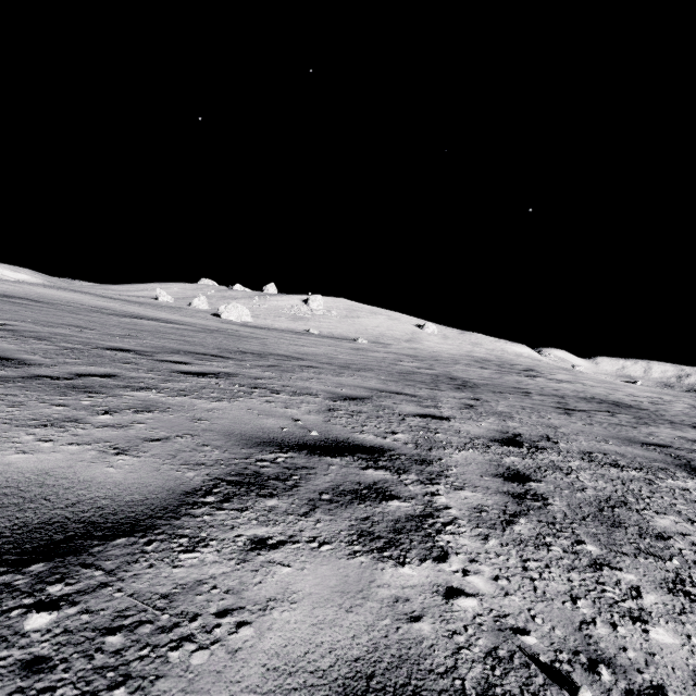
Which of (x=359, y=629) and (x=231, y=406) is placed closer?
(x=359, y=629)

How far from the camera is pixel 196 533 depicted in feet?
4.25

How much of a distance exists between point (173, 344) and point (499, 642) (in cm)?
904

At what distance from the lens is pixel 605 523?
201 centimetres

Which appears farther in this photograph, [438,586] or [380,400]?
[380,400]

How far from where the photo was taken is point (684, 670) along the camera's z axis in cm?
102

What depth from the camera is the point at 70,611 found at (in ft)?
2.91

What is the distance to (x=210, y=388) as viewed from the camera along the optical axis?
4012 millimetres

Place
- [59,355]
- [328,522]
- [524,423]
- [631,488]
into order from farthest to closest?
[524,423] → [59,355] → [631,488] → [328,522]

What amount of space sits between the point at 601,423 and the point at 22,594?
29.5 feet

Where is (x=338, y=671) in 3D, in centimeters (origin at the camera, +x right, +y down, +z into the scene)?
(-2, 79, 84)

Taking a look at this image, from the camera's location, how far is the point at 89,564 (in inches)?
41.5

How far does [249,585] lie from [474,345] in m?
75.1

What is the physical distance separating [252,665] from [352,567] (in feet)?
1.60

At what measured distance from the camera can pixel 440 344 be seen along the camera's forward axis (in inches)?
2466

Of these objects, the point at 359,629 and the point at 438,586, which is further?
the point at 438,586

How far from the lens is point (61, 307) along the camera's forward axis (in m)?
15.5

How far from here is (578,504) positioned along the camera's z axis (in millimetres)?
2262

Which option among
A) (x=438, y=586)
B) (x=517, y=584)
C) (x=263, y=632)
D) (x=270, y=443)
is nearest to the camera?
(x=263, y=632)

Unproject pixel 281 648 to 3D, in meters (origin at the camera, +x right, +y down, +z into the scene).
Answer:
(-0.17, 0.76, 0.88)

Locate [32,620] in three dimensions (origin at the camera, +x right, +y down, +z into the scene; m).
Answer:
(-0.77, 0.66, 0.85)

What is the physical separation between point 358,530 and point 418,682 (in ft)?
2.18

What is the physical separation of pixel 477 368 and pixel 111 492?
28.5m
